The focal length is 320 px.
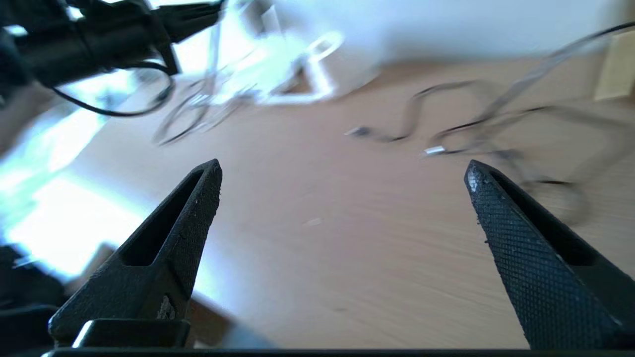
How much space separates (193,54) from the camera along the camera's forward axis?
3.211ft
